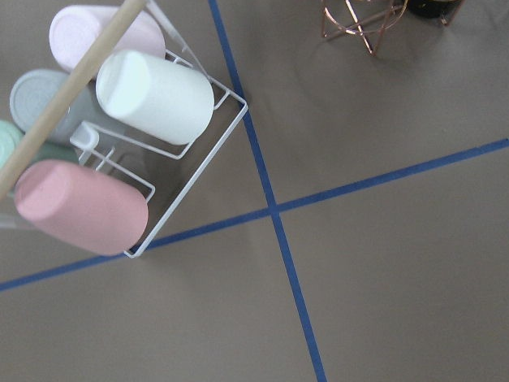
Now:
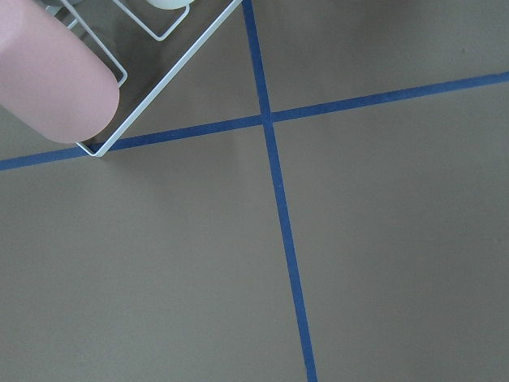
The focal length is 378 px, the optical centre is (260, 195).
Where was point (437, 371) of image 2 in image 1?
out of view
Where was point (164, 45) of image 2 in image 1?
[182, 161]
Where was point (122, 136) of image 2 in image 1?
[154, 238]
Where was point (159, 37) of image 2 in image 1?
[178, 156]
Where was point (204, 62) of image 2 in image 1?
[217, 169]
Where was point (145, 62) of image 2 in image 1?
[169, 174]
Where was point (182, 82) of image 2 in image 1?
[200, 187]
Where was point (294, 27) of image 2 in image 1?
[289, 130]
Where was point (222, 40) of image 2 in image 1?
[230, 149]
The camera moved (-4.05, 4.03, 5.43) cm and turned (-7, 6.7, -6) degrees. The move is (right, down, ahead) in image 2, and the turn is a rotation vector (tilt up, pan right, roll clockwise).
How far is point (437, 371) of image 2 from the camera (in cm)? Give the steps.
Match in image 1: out of view, so can't triangulate
Estimated depth ≈ 38.2 cm
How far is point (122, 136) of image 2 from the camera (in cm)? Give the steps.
Match in image 1: (154, 238)
Lens distortion: small
Without the rotation = (154, 238) rotated by (7, -6.7, 6) degrees = (103, 178)
Parallax in y = 178 - 136 = 42 px
Pixels from centre = 178 - 195 = -17 px
Depth = (focal length * move down - pixels from centre * move ahead) / parallax = (378 * 4.03 - (-17) * 5.43) / 42 = (1523.34 - (-92.31)) / 42 = 1615.65 / 42 = 38.5 cm
